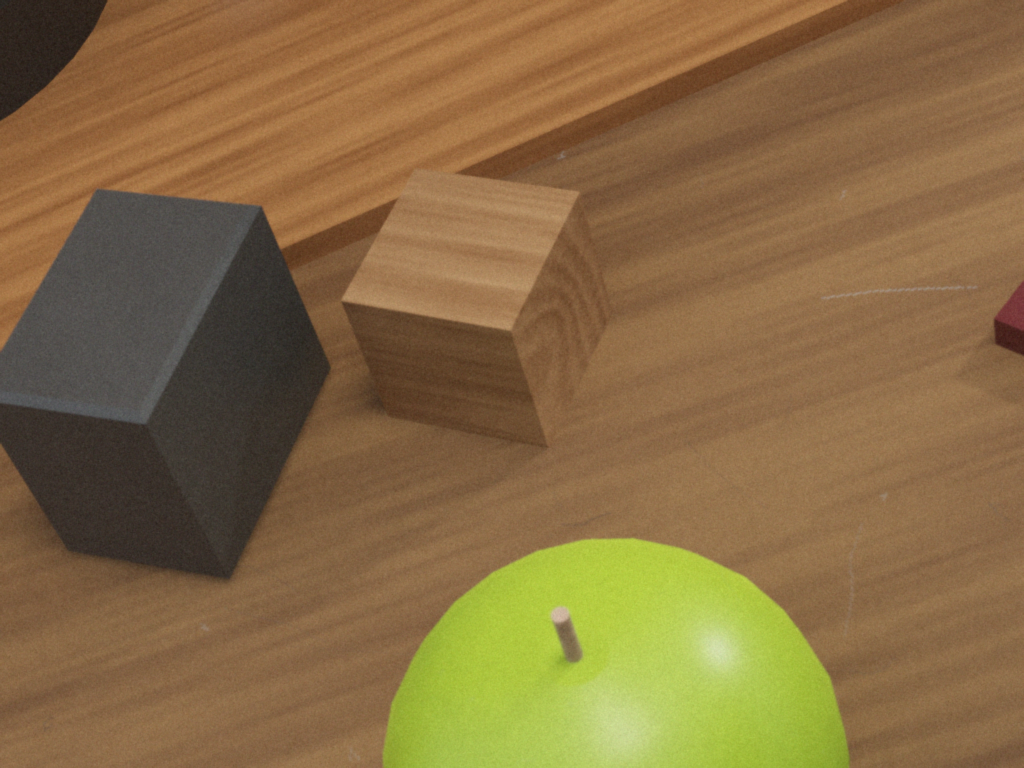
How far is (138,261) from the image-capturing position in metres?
0.39

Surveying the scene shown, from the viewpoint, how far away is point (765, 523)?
15.28 inches

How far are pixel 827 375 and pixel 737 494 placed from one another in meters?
0.03

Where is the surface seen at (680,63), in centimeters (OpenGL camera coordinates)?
(3.5, 6.6, -45.8)

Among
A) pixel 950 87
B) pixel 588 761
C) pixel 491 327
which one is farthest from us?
pixel 950 87

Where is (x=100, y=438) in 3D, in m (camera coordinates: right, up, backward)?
(-0.070, -0.009, -0.378)

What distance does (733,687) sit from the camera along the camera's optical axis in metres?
0.30

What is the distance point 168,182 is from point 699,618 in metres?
0.20

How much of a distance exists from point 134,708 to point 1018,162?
0.20m

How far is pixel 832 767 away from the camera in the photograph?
0.31 m

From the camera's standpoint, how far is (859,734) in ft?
1.17

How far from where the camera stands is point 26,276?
45.9 cm

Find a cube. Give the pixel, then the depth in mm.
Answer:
[480, 305], 389 mm

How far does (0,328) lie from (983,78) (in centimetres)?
20.5

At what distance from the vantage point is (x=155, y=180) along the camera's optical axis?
470 mm

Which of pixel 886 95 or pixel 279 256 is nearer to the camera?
pixel 279 256

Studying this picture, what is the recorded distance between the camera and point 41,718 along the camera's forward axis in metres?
0.40

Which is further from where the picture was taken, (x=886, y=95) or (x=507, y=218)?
(x=886, y=95)
